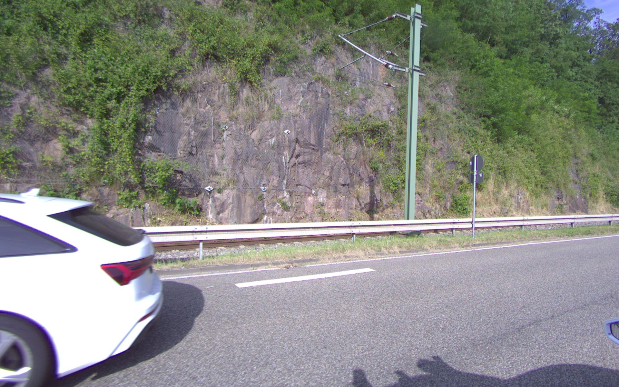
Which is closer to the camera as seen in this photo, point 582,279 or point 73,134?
point 582,279

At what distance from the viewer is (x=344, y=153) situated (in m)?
17.5

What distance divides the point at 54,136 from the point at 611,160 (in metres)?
60.4

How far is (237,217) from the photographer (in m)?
3.20

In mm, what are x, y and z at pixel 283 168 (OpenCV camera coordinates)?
(-1389, -1301, 15632)

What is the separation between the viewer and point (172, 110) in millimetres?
13325

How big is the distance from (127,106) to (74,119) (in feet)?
6.85

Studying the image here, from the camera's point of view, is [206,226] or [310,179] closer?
[206,226]

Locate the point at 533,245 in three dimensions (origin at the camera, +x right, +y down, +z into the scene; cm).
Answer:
(672, 145, 962)

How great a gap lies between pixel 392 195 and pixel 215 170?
10576mm

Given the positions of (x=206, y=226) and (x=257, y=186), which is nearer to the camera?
(x=206, y=226)

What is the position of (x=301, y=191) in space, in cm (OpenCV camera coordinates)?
(-51, -23, 1635)

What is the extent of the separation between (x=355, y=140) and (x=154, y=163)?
10.3m

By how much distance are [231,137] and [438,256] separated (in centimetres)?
1042

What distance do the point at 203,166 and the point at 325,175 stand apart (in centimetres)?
620

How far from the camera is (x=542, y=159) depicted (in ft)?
99.7

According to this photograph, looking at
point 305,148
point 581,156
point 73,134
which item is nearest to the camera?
point 73,134

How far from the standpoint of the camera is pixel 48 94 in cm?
1151

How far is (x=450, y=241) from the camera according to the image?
31.6 feet

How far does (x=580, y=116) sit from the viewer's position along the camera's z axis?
4386 cm

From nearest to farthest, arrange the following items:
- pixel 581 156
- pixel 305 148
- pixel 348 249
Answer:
pixel 348 249
pixel 305 148
pixel 581 156

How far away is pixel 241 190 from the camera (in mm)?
14285

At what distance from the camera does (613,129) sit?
50.3 m
